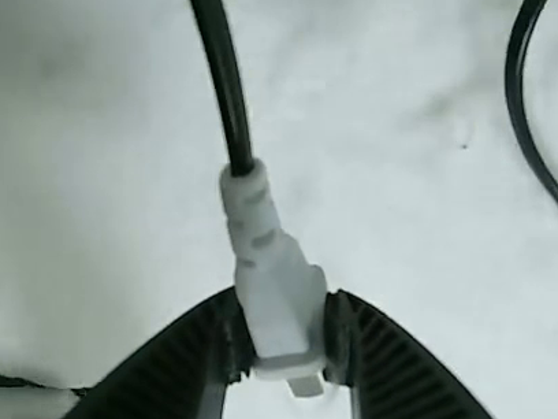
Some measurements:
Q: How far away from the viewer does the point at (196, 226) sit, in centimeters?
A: Approximately 20.3 centimeters
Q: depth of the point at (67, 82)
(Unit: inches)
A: Approximately 7.2 inches
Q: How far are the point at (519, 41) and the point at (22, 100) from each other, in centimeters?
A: Approximately 14.0 centimeters
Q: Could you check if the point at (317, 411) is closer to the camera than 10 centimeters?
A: No
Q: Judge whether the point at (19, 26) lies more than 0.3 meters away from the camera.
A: No
